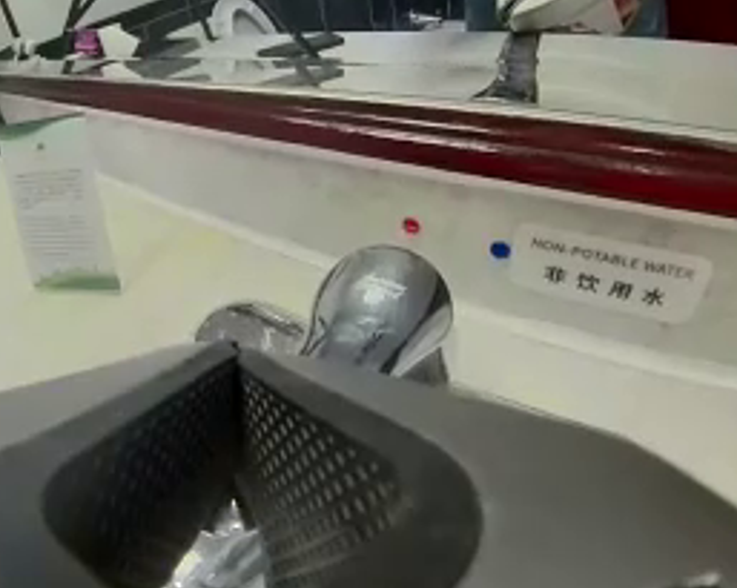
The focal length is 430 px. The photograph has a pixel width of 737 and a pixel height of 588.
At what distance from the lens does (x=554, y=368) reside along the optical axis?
261 millimetres

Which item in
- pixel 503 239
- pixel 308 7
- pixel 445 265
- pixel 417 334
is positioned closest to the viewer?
pixel 417 334

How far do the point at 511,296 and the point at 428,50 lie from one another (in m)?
0.56

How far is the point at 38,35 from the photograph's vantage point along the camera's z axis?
0.85 meters

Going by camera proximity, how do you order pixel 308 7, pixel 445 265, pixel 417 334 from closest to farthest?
pixel 417 334 < pixel 445 265 < pixel 308 7

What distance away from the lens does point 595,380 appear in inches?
9.99

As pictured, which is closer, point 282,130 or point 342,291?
point 342,291

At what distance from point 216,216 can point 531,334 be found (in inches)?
10.22

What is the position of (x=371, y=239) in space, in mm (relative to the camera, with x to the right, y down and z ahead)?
(2, -35, 291)

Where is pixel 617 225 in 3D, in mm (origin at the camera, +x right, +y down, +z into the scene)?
(120, -25, 208)

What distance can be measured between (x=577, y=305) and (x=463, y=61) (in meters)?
0.50

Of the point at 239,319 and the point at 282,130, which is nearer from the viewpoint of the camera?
the point at 282,130

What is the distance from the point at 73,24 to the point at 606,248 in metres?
0.77

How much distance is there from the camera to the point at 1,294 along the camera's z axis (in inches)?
12.22

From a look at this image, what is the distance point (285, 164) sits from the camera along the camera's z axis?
0.906ft

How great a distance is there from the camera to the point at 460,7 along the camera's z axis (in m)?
1.93

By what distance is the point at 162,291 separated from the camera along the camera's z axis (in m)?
0.32

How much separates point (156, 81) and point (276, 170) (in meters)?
0.13

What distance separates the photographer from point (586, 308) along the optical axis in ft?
0.83

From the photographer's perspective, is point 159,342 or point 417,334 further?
point 159,342

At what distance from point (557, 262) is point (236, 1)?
153.4 centimetres

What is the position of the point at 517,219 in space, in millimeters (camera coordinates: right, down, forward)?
(78, -35, 231)

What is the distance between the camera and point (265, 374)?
4.20 inches
